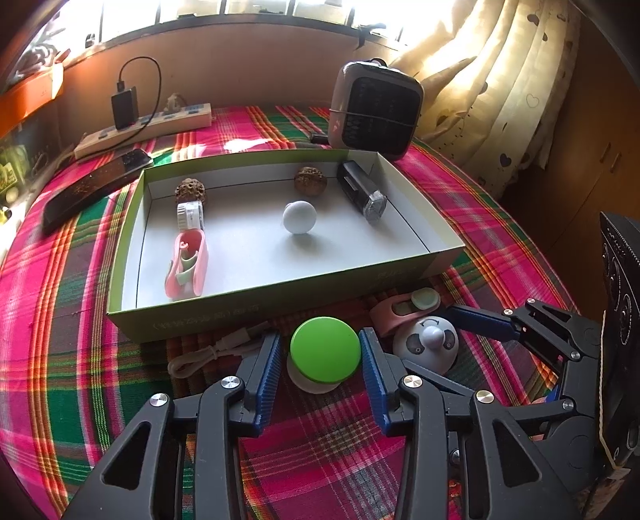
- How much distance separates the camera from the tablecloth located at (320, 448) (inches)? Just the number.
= 4.1
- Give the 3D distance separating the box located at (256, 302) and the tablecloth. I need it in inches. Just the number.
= 3.3
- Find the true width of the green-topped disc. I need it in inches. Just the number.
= 1.3
